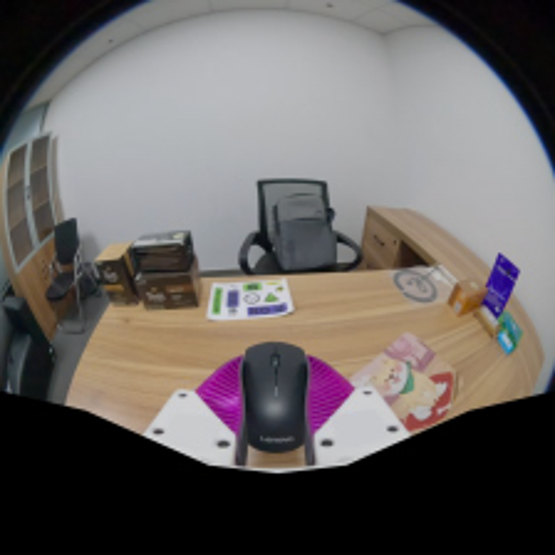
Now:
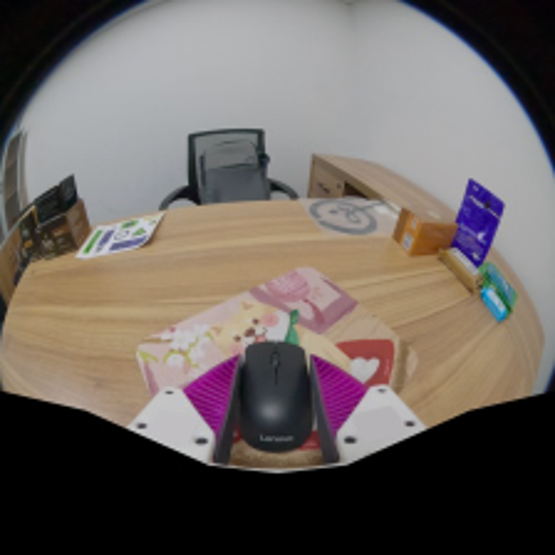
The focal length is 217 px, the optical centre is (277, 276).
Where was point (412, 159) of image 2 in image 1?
[450, 211]
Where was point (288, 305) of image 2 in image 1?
[405, 359]
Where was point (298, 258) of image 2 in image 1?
[401, 326]
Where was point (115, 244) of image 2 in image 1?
[250, 308]
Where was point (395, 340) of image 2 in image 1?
[453, 372]
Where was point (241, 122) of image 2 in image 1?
[299, 168]
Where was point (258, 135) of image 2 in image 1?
[323, 187]
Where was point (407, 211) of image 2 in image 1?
[459, 287]
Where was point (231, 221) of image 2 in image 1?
[348, 294]
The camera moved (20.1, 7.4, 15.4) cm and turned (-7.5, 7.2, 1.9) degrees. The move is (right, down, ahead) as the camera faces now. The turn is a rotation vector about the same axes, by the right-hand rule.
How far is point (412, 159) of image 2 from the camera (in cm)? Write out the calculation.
Match in image 1: (450, 211)
Lens distortion: too large to triangulate
Estimated depth ≈ 90.6 cm
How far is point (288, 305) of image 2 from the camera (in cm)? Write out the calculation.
Match in image 1: (405, 359)
Lens distortion: too large to triangulate
Estimated depth ≈ 25.2 cm
